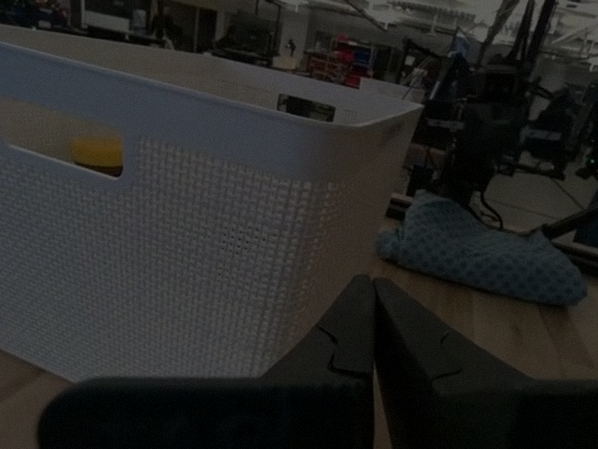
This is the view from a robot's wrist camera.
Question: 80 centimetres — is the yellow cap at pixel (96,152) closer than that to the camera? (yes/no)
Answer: Yes

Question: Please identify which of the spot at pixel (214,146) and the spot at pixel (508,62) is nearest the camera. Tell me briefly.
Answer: I'd say the spot at pixel (214,146).

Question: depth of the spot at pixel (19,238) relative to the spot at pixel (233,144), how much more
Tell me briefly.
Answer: Approximately 8.4 centimetres.

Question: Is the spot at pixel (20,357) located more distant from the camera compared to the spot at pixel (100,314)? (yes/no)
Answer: Yes

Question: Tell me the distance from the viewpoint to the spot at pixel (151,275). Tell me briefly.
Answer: It's about 22.6 centimetres away.

